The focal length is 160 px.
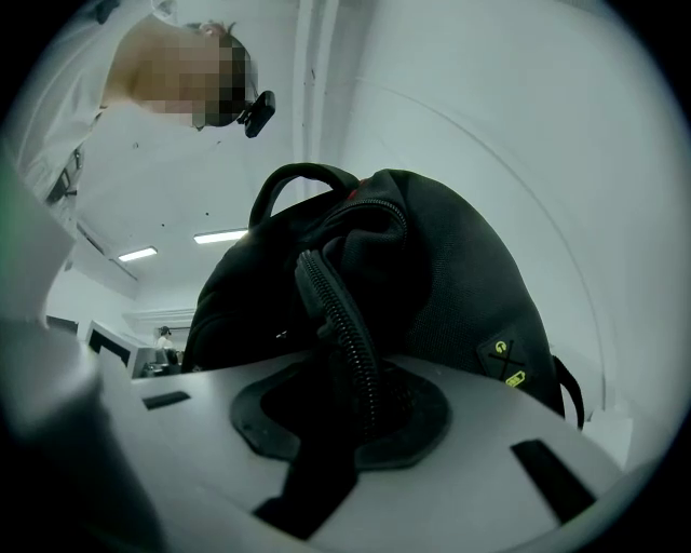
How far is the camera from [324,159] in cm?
172.8

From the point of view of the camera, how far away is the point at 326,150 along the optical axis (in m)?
1.64

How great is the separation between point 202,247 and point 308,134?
3037 mm

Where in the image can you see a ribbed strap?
[346, 335]

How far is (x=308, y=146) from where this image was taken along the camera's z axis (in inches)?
53.08

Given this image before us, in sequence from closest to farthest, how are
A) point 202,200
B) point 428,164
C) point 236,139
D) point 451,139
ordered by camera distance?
1. point 451,139
2. point 428,164
3. point 236,139
4. point 202,200

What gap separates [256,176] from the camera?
1.99m

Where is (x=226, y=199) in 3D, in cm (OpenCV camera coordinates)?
(-193.0, -120.3, 214.6)

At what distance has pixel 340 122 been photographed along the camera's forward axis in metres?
1.33

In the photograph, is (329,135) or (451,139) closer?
(451,139)

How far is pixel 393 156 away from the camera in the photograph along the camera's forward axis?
2.365ft

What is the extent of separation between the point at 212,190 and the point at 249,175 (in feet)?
2.24

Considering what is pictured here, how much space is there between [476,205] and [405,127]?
1.714ft

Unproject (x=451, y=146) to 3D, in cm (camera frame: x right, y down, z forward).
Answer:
(35.2, -42.5, 40.3)

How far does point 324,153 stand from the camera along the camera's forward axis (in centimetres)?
166.0

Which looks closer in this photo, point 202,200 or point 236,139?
point 236,139

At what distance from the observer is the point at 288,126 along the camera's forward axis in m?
1.50

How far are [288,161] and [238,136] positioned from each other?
0.74m
